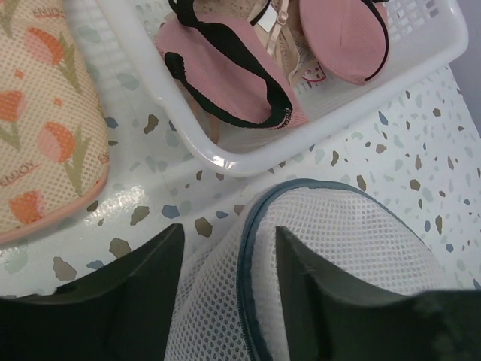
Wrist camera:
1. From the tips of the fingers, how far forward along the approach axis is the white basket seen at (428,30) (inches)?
~10.4 inches
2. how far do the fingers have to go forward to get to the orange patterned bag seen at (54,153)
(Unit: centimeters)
~6.4 centimeters
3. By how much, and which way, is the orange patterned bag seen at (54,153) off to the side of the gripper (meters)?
0.119 meters left
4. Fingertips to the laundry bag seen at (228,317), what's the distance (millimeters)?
~44 millimeters
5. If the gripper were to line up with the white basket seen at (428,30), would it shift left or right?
Right
